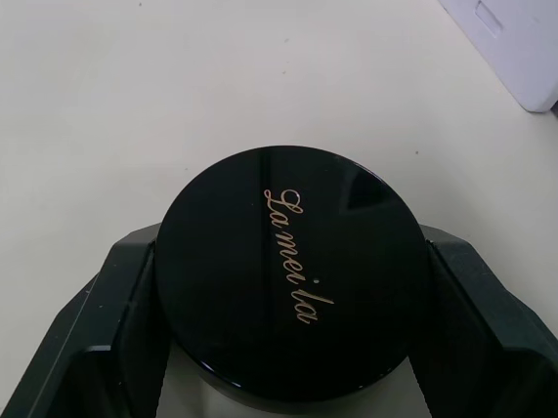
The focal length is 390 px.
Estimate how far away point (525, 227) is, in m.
0.109
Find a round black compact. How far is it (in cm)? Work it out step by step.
Position in the image: (291, 256)
Edges: (166, 316), (420, 231)
Span in the image = √((420 − 166)² + (316 − 231)²) = 268 px
Physical span ≈ 5.0 cm
Depth = focal length × physical span ÷ span in the image = 390 × 5.0 ÷ 268 = 7.3 cm
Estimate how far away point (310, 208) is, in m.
0.077
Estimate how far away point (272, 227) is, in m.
0.074
